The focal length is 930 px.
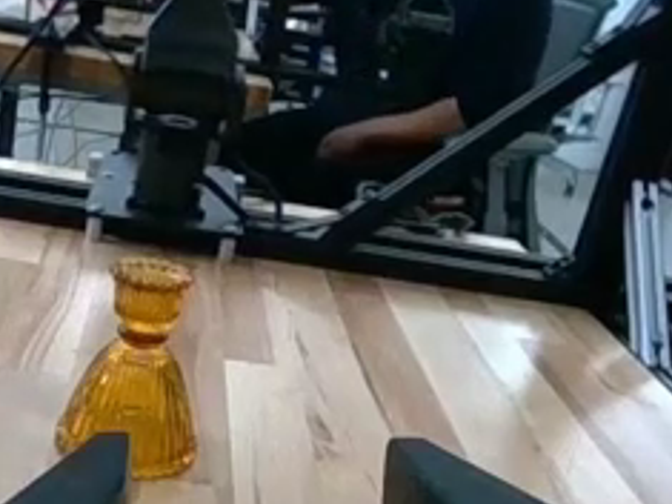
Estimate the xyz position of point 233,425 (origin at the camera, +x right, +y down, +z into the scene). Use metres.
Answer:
(-0.058, 0.096, 0.505)

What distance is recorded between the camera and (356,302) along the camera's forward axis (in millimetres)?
753

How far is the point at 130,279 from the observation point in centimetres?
42.4

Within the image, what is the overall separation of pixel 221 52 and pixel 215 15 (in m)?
0.03

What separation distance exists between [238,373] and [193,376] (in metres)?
0.03

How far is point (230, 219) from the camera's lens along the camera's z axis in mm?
796

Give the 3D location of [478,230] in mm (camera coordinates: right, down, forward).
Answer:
(132, -19, 932)

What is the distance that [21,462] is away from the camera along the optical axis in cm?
41.1

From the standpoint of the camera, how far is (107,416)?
16.91 inches

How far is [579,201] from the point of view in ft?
3.00

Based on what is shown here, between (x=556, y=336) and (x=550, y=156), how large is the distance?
8.40 inches

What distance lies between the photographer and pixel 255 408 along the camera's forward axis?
1.746 ft

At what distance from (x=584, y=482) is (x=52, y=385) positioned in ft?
1.00

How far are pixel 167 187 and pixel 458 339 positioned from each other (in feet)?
0.85

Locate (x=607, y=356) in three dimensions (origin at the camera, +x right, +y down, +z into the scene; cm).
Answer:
(20.6, 8.3, 75.6)

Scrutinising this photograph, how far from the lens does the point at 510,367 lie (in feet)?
2.26

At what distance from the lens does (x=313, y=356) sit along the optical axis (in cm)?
62.4
